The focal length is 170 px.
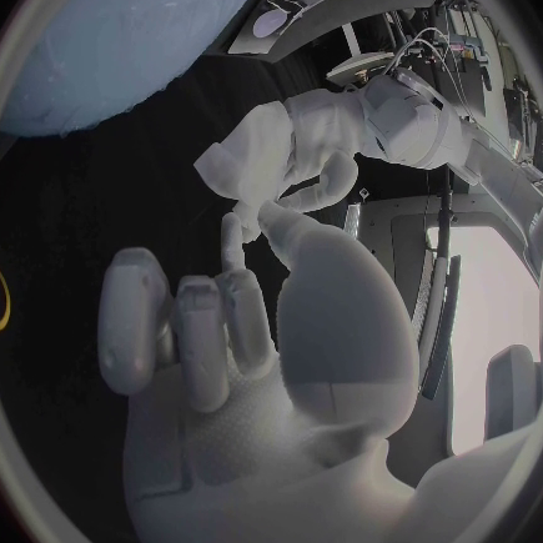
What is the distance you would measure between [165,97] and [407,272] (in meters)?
2.29

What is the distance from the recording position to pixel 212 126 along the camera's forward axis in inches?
23.43

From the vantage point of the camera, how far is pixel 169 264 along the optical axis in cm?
50.3

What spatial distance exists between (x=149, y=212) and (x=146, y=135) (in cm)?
21.7

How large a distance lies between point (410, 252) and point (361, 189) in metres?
1.44

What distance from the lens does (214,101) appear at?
58.3 centimetres

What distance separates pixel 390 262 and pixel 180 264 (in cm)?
212.6

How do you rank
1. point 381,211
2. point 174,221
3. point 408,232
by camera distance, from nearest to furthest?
point 174,221
point 408,232
point 381,211

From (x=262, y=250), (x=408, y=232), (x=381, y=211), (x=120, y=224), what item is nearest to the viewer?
(x=120, y=224)

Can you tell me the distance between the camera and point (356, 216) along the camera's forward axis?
257.9cm

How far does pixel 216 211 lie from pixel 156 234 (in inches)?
10.21

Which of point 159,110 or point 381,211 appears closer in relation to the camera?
point 159,110

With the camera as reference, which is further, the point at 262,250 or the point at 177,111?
the point at 262,250

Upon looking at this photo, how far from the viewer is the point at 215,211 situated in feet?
2.11

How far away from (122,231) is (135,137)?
24.9cm

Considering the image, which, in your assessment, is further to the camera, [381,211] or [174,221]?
[381,211]

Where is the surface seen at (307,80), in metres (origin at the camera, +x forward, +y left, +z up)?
(1.504, -0.458, 1.877)

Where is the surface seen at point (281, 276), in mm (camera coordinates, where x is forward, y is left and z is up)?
(1110, -66, -26)

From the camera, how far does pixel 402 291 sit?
1452mm

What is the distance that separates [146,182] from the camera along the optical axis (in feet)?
1.37

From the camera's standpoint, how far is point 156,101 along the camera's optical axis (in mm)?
387

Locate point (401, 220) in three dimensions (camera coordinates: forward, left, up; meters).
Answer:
(1.998, -1.928, 0.582)

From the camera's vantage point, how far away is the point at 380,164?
2208 millimetres
